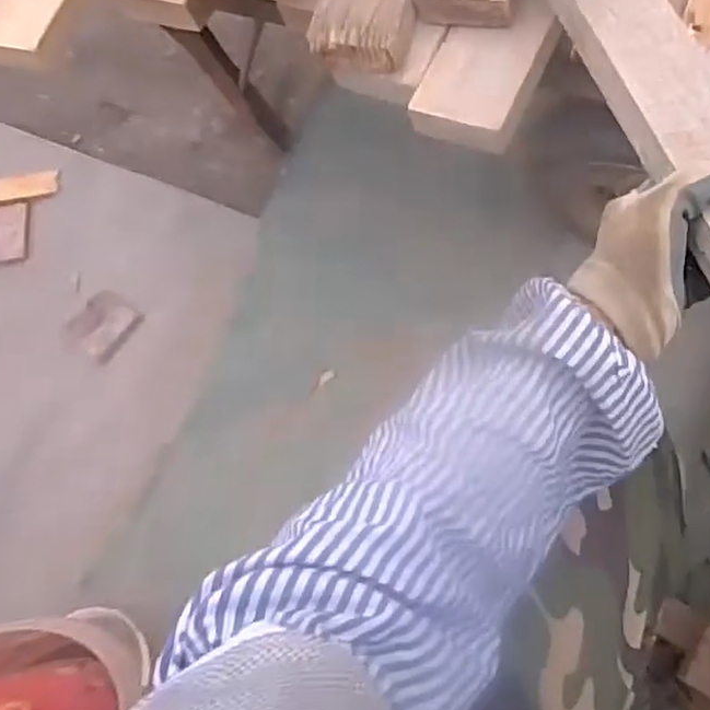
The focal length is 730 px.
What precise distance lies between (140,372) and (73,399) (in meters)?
0.113

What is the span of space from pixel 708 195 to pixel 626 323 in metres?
0.097

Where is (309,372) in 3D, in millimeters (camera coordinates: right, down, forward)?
(-53, 17, 1094)

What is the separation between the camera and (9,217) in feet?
4.171

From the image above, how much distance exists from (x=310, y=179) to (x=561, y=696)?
785 millimetres

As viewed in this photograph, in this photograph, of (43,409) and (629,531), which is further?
(43,409)

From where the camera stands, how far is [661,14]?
48.2 cm

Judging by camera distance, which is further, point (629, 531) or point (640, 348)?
point (629, 531)

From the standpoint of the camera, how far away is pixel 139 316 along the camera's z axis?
3.843 ft

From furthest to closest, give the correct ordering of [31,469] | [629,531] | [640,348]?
[31,469], [629,531], [640,348]

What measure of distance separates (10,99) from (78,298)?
1.280 feet

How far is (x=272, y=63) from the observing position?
125.9 cm

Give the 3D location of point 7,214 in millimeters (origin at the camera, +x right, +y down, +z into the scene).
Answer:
(-522, -234, 1271)

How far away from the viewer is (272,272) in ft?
3.491

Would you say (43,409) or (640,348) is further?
(43,409)

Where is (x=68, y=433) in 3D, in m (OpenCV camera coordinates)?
(-0.386, 0.097, 1.192)

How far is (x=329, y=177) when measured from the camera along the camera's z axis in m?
1.067

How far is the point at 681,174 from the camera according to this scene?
1.352ft

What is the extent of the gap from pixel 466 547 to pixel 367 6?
1.494 ft

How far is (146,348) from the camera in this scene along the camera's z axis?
3.816ft

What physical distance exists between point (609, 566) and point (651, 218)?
260mm

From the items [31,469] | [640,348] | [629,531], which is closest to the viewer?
[640,348]

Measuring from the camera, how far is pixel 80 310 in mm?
1224
